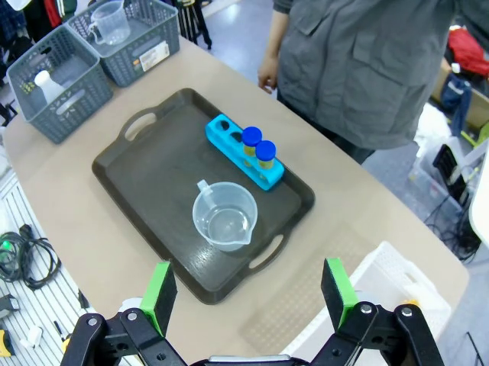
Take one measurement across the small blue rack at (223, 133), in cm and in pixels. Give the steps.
True span ≈ 17.4 cm
Edge pixels: (211, 121), (277, 181)
Apparent span = sqrt((277 - 211)^2 + (181 - 121)^2) = 89 px
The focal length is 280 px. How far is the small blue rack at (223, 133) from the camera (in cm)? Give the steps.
Depth = focal length * true span / apparent span = 280 * 17.4 / 89 = 54.7 cm
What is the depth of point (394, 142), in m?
0.605
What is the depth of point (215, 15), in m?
2.083
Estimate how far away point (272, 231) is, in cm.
50.7
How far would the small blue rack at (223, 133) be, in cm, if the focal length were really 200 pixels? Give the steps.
Depth = focal length * true span / apparent span = 200 * 17.4 / 89 = 39.1 cm
